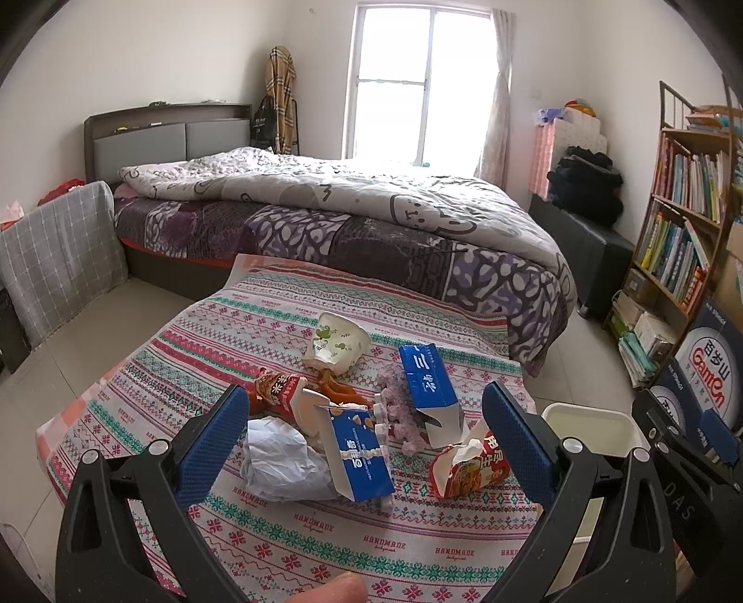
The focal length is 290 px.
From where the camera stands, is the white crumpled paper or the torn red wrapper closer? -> the white crumpled paper
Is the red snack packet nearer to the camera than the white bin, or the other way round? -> the red snack packet
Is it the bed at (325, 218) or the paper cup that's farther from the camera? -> the bed
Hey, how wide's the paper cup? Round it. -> 7 cm
